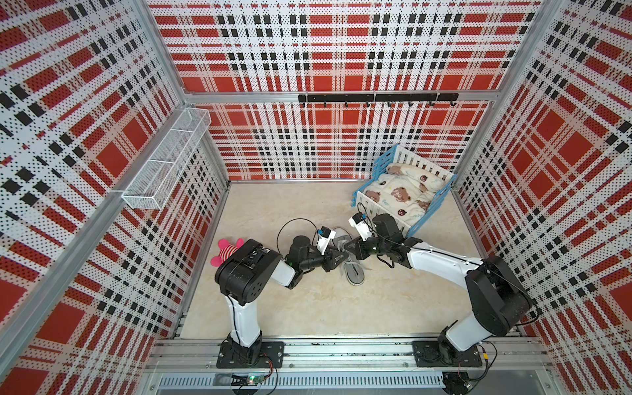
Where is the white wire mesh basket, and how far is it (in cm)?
(150, 190), 69.5 cm
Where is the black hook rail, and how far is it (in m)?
(431, 97), 0.903 m
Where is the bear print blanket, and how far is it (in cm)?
(408, 192), 104.1 cm
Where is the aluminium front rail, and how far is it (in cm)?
(161, 357), 76.9 cm
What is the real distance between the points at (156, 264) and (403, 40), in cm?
108.7
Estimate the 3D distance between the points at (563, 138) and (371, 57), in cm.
62.8
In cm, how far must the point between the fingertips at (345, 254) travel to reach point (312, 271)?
13.7
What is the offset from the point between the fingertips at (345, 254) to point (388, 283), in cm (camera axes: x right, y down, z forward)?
15.8, 10.9, 0.1
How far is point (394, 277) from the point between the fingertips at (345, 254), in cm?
20.9
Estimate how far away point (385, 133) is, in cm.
108.2
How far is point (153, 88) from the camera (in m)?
0.782
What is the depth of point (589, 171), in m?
0.623
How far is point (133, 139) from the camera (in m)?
0.684
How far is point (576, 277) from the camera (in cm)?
65.8
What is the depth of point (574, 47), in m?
0.662
